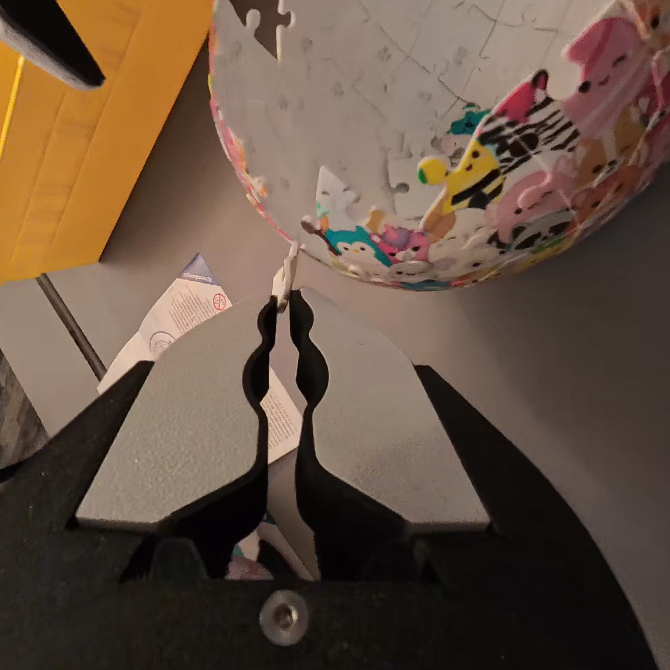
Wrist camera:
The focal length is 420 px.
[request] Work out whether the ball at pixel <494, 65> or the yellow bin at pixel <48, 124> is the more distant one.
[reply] It would be the yellow bin.
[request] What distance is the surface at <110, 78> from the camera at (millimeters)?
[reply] 218 mm.
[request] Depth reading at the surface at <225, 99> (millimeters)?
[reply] 105 mm from the camera.
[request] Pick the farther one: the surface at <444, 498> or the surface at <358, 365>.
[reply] That would be the surface at <358, 365>.
